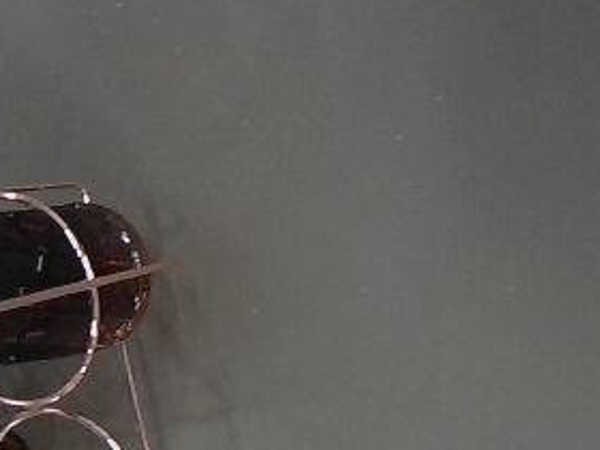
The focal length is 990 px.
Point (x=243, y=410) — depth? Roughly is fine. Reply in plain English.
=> Maybe 458 millimetres.
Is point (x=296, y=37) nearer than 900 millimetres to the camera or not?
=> Yes.
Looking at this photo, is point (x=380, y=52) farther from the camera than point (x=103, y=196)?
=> No.
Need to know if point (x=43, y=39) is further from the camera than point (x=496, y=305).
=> Yes.
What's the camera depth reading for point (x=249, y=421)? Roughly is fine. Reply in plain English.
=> Approximately 458 millimetres.
